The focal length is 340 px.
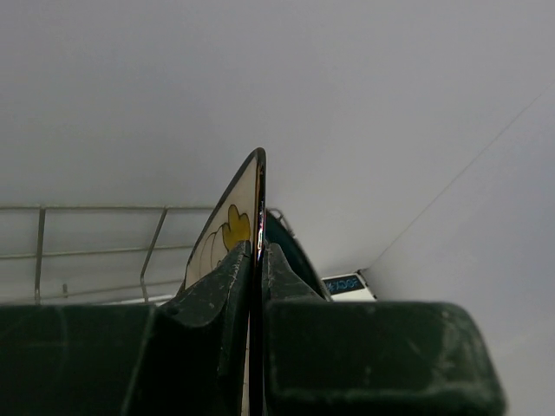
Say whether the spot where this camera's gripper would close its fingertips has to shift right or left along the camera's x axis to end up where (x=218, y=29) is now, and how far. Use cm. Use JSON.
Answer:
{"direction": "left", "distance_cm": 3.3}

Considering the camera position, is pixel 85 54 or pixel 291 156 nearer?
pixel 85 54

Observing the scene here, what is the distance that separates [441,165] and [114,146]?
1.539 ft

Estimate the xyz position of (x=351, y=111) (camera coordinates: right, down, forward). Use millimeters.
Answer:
(86, -106, 362)

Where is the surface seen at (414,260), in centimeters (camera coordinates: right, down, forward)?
(27.3, 9.3, 64.3)

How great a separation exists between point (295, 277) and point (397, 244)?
0.62 m

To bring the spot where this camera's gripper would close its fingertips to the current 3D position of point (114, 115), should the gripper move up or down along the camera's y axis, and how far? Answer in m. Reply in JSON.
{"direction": "up", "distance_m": 0.090}

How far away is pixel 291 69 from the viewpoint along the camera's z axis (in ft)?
0.96

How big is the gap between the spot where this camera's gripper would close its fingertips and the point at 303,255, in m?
0.15

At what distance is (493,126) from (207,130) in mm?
442

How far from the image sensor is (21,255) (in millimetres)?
316

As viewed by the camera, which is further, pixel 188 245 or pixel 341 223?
pixel 341 223

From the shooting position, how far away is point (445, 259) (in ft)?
1.96

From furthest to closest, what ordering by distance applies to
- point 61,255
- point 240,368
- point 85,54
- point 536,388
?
point 536,388, point 61,255, point 85,54, point 240,368

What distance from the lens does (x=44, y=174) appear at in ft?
0.88

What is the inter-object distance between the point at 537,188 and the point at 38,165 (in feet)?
2.03

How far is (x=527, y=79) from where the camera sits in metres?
0.45

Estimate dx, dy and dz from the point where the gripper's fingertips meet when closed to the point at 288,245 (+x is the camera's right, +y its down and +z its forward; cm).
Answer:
(2.0, 1.3, 14.7)

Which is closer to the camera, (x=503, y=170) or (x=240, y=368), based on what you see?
(x=240, y=368)

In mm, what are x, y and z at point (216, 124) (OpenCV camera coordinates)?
(-49, -77, 303)

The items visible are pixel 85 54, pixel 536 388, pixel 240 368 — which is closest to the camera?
pixel 240 368

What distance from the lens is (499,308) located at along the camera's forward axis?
53.0 centimetres

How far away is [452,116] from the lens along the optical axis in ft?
1.46

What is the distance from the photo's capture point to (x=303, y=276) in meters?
0.28

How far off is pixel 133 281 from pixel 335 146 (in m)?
0.29

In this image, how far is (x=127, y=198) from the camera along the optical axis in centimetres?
32.1

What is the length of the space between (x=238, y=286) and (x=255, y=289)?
2.6 centimetres
